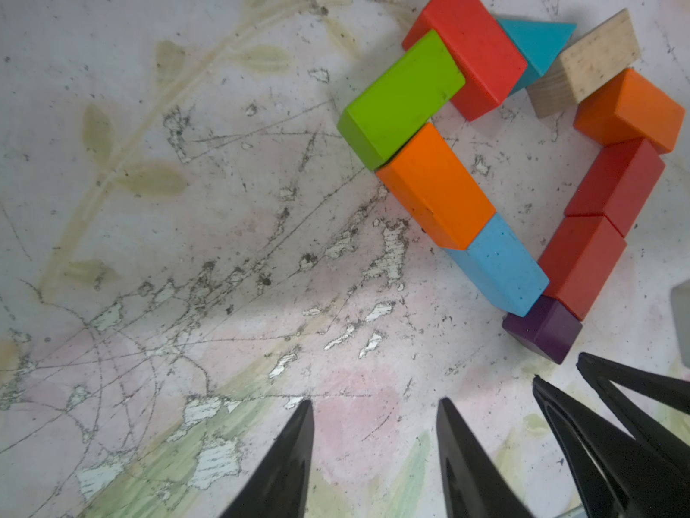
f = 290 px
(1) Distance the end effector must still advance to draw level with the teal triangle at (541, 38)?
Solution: 5.1 inches
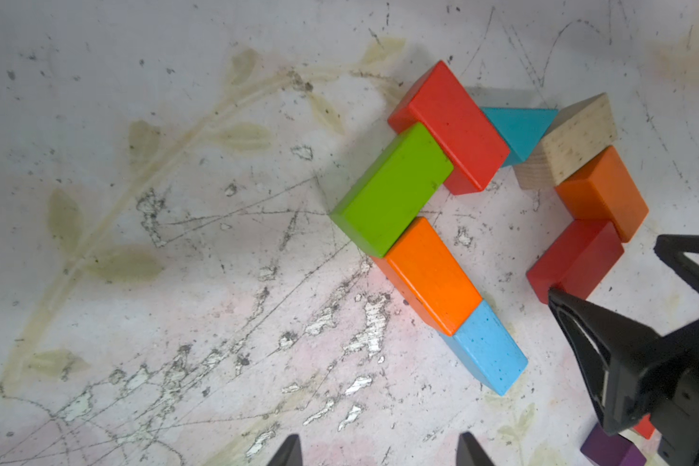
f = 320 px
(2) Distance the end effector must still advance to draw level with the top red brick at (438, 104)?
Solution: 4.6 inches
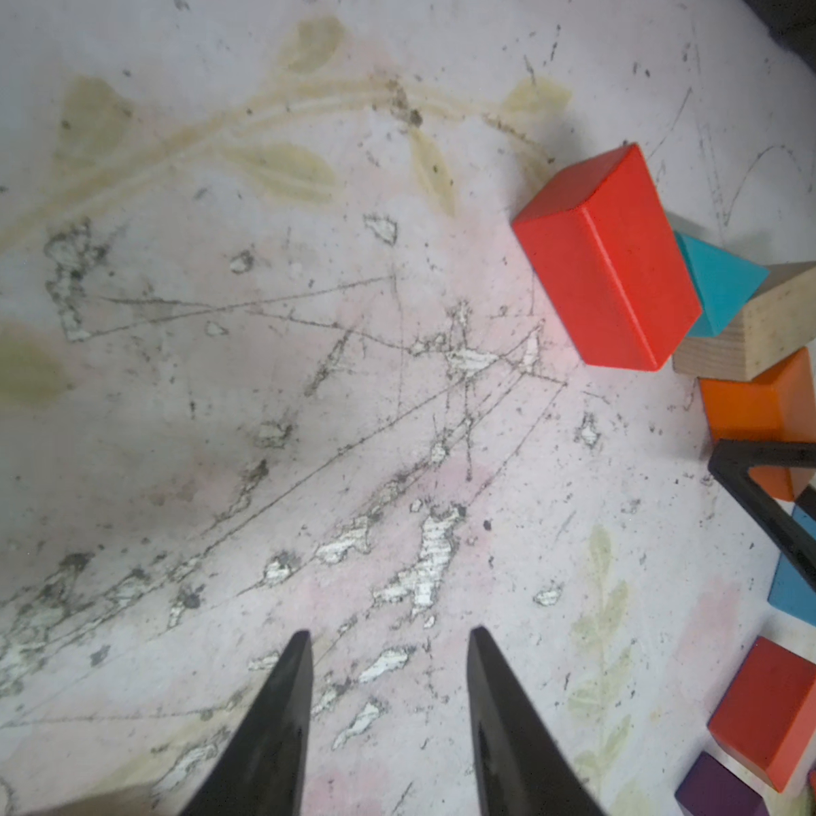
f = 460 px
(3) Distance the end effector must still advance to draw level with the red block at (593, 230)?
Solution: 2.8 inches
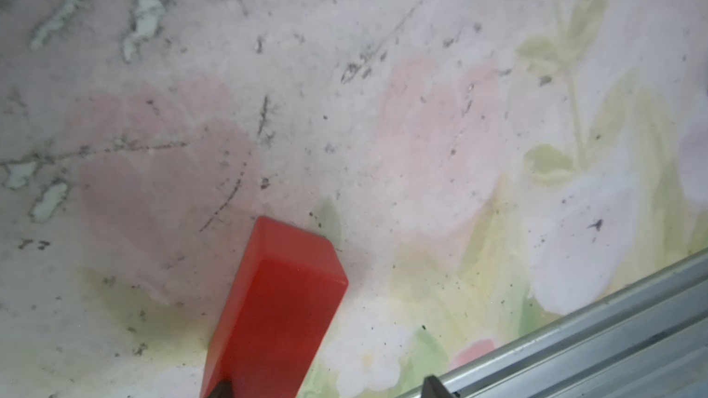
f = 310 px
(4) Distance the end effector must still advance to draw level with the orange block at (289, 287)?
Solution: 0.3 inches
